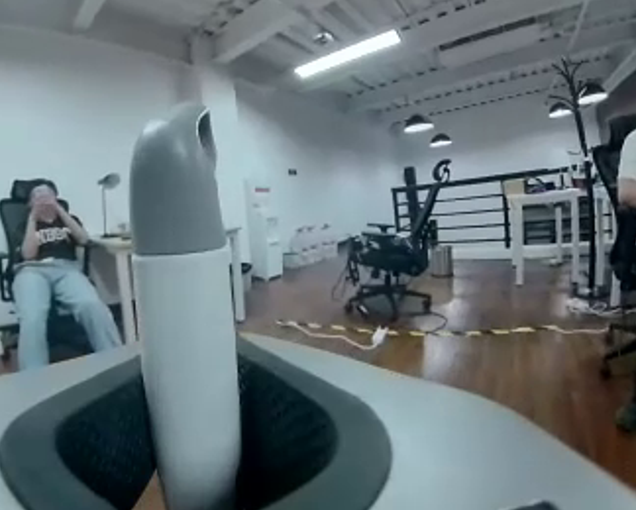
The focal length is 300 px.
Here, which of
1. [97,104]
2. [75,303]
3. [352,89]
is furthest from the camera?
[352,89]

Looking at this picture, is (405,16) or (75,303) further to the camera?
(405,16)

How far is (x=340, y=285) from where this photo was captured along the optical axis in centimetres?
357.1

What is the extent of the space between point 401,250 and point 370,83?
4327mm

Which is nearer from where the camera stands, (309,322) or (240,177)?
(309,322)

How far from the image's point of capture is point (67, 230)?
1579mm

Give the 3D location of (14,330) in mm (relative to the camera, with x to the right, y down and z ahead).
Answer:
(-2408, 842, 1683)

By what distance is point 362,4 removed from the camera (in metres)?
2.85

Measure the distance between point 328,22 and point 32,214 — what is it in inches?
151.53

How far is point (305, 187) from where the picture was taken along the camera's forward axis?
499.9 centimetres

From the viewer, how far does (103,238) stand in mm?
1888

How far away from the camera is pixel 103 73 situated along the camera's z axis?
1952 mm

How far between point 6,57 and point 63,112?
29.52 inches

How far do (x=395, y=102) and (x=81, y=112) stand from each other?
19.613 feet

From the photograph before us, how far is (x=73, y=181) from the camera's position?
195.2 cm

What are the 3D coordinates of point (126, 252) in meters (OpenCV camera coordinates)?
(-1.160, 0.031, 1.595)

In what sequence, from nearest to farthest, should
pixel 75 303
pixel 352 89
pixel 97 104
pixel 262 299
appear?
pixel 75 303, pixel 97 104, pixel 262 299, pixel 352 89

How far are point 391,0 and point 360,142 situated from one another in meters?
3.60

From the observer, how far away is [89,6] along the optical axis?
1.40m

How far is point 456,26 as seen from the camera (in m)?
3.31

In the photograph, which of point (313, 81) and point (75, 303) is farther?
point (313, 81)

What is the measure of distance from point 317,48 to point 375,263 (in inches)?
128.93

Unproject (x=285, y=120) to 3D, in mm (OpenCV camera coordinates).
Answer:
(-431, -2153, 4515)
